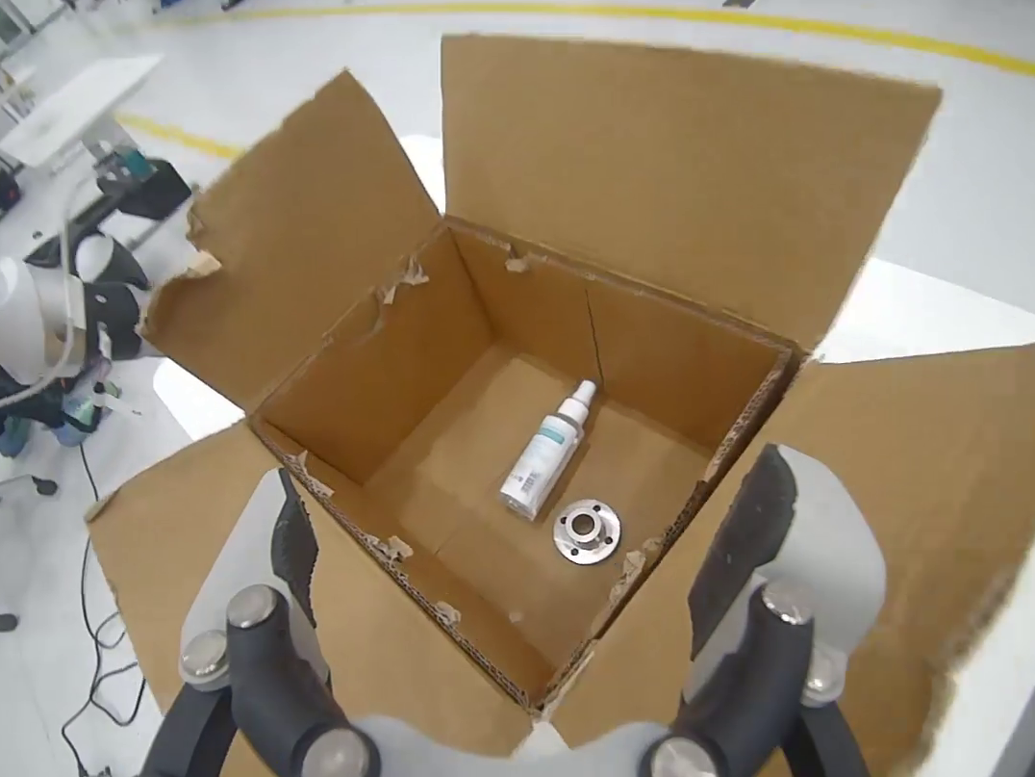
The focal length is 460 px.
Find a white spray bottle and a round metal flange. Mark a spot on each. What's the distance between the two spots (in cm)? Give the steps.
White spray bottle: pixel (549, 450), depth ≈ 39.9 cm
Round metal flange: pixel (589, 532), depth ≈ 38.7 cm
Difference across the image ≈ 7.6 cm
Depth difference = 39.9 - 38.7 = 1.2 cm
Straight-line distance = sqrt(difference across the image^2 + depth difference^2) = sqrt(7.6^2 + 1.2^2) = 7.7 cm
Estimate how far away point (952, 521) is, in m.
0.13
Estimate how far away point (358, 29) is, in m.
2.57
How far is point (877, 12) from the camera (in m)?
1.52
